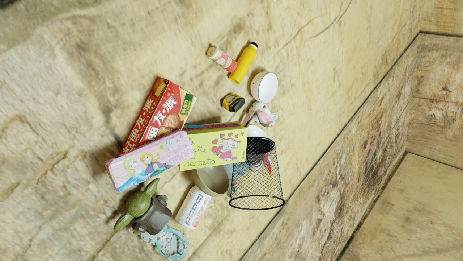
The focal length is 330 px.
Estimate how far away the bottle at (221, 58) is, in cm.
102.3
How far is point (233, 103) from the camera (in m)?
1.090
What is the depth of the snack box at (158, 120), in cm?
91.4
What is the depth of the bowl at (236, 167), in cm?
124.9
